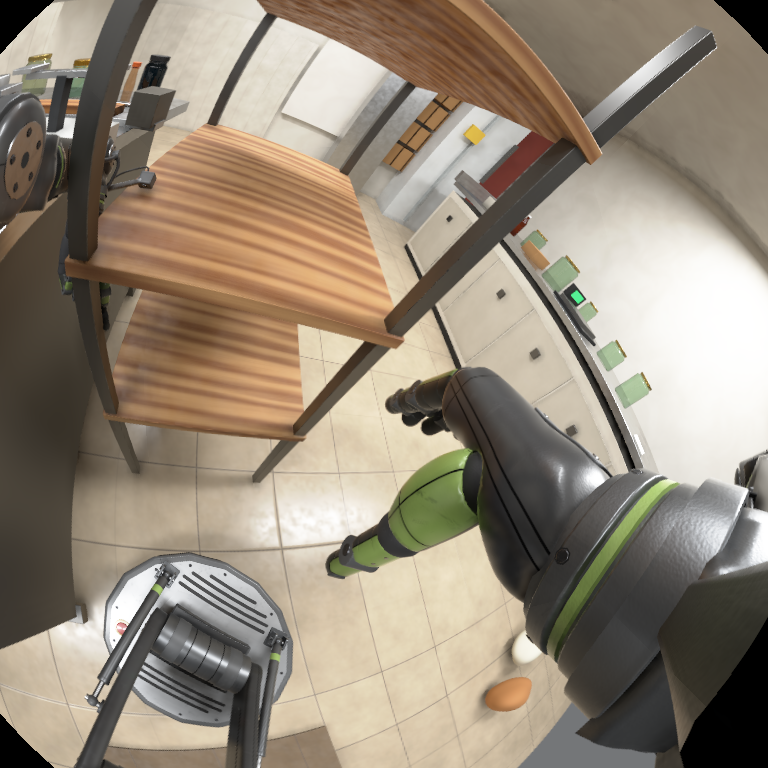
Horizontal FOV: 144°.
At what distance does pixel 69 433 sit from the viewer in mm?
551

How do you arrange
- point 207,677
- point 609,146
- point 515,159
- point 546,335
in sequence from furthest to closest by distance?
point 515,159, point 609,146, point 546,335, point 207,677

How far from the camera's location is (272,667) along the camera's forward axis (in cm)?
46.1

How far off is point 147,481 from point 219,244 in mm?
892

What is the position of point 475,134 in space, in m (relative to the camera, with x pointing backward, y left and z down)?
(-2.478, -1.014, -2.764)

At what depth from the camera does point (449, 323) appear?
2.443 metres

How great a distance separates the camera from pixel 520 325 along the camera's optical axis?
189.7cm

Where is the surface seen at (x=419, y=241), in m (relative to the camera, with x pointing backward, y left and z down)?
(-2.918, -0.368, -1.479)

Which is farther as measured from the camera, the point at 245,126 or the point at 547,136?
the point at 245,126

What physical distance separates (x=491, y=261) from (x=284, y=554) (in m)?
2.315

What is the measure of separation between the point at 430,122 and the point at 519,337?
2.878 m

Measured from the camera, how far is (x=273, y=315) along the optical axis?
0.370 m

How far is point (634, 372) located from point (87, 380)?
349.3 cm

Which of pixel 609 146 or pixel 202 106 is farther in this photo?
pixel 609 146

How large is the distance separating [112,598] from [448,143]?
13.730ft

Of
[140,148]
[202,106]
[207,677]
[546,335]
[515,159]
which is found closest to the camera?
[207,677]

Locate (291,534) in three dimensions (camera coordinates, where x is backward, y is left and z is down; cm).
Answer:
(-100.5, 34.4, 56.0)

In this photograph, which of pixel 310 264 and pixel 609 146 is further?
pixel 609 146

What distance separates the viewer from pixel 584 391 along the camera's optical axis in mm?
1492

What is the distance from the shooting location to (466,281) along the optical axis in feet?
7.684

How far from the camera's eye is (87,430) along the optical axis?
703 millimetres

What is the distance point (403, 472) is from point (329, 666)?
0.978 metres

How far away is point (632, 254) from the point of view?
2.070 m
